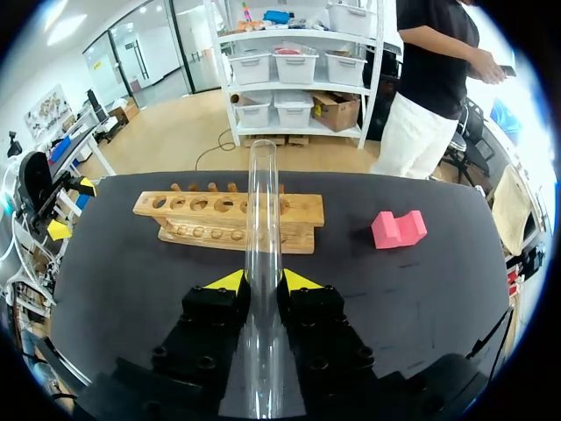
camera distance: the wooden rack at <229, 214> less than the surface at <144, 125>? yes
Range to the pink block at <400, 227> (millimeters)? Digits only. 230
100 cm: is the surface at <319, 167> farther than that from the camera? yes
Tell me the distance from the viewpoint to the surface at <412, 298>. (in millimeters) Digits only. 180
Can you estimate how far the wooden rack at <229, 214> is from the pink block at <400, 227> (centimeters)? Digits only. 24.6
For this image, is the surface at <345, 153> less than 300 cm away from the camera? yes
